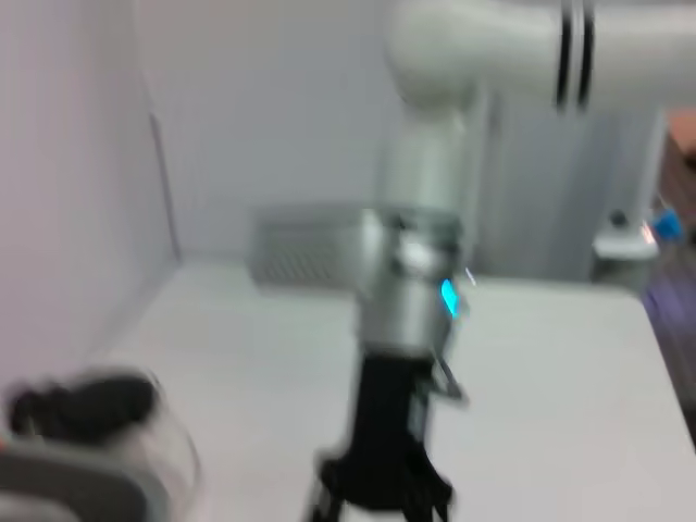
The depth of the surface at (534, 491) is 55.7 cm.
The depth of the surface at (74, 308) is 64.7 cm.
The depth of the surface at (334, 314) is 78.9 cm.
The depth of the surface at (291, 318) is 78.4 cm.
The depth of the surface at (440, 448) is 60.0 cm.
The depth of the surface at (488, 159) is 81.6 cm.
